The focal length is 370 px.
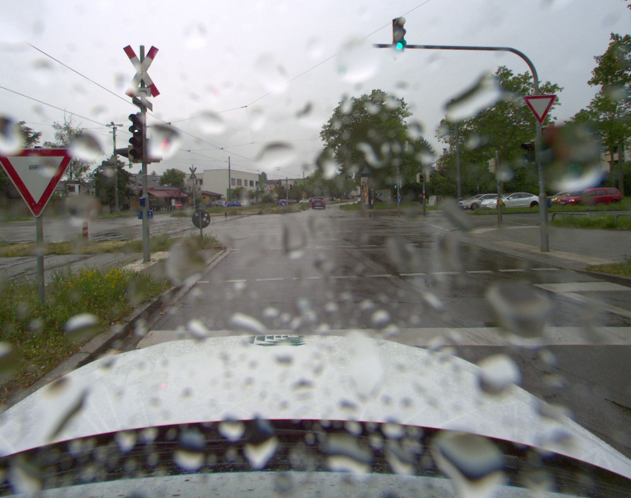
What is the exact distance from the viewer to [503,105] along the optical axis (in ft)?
124

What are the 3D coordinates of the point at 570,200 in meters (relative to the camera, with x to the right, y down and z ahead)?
(20.57, -4.14, 32.85)

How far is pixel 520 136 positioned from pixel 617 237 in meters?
30.5

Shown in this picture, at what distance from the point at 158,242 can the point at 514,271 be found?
9.42m

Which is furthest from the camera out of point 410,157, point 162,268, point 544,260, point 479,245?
point 410,157

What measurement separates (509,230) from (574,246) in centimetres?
474

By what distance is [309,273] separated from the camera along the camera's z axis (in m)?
7.44

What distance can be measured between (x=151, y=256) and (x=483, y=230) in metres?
12.8

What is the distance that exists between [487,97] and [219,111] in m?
7.17

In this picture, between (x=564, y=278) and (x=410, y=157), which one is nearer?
(x=564, y=278)

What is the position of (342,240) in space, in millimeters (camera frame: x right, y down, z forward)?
(848, -322, 13009)

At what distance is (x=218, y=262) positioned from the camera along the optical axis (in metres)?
8.72

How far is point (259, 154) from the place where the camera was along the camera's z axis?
114 ft

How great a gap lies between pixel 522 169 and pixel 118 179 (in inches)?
2210

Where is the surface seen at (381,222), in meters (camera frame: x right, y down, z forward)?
(3.33, -1.40, 19.88)

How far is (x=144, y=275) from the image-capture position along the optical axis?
5.90 metres

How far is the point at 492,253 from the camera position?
10.3 meters

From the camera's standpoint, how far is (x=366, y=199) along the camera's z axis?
46.9 meters

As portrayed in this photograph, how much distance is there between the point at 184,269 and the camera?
7.71 meters

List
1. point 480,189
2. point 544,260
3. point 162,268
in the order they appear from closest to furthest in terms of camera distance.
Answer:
point 162,268 → point 544,260 → point 480,189

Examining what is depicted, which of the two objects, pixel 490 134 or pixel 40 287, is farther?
pixel 490 134

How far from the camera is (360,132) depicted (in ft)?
160

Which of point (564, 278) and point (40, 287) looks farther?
point (564, 278)
